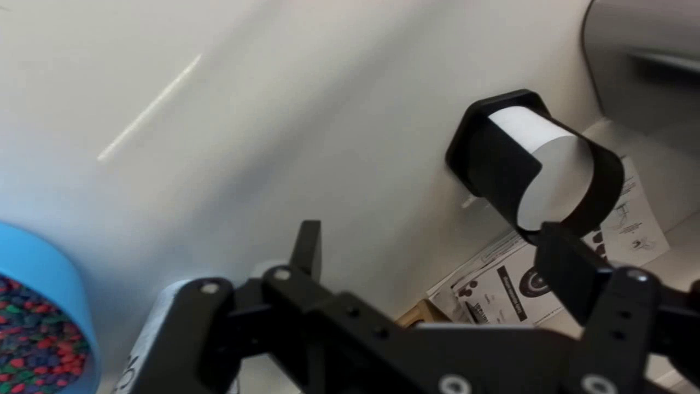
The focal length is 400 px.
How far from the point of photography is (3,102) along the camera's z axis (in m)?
0.229

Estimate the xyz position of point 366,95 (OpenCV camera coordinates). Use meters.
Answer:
(0.009, -0.069, 0.267)

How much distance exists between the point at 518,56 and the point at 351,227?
0.172m

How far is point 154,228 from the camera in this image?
0.929ft

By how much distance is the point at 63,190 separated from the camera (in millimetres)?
258

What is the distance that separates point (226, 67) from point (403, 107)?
0.386ft

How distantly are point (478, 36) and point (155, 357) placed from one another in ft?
0.849

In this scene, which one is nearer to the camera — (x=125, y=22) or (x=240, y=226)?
(x=125, y=22)

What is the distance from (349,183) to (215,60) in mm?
122

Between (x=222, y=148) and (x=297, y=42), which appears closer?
(x=297, y=42)

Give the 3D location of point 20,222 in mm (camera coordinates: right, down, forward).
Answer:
(-217, 15, 261)

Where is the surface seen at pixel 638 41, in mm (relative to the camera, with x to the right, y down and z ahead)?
(166, -91, 234)

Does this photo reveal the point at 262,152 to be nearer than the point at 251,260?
Yes

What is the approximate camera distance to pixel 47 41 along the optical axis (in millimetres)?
219

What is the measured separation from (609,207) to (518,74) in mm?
108

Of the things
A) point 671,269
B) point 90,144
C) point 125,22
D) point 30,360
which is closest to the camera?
point 125,22

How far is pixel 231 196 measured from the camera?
283 millimetres

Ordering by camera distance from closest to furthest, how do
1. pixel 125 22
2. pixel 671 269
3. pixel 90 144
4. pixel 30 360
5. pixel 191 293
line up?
1. pixel 191 293
2. pixel 125 22
3. pixel 90 144
4. pixel 30 360
5. pixel 671 269

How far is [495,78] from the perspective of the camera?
0.281 meters

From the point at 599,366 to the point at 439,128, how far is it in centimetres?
23.4

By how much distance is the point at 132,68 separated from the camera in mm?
231

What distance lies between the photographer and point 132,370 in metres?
0.243

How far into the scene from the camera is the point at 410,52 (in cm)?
25.9
